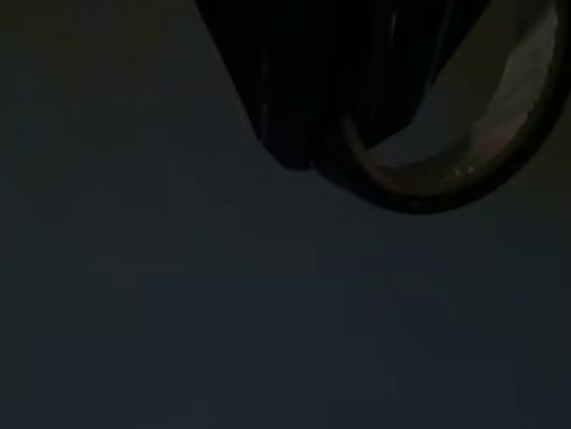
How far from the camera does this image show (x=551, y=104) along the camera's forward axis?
0.327 feet

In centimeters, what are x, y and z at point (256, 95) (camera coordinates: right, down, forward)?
(-0.3, -1.3, 8.4)

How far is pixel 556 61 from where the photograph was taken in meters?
0.098

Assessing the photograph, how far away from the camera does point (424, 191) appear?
0.097 m

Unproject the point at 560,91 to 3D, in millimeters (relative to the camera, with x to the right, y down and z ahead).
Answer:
(36, -16, 100)

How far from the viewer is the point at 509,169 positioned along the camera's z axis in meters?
0.100

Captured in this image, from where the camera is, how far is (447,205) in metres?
0.100

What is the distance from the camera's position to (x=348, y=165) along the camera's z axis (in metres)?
0.090

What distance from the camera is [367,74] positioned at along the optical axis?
0.081 metres

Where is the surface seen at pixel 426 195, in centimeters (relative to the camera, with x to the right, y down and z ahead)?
(1.8, -0.2, 9.7)

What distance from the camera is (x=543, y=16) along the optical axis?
9.8cm

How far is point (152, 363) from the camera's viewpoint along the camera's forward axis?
214 mm
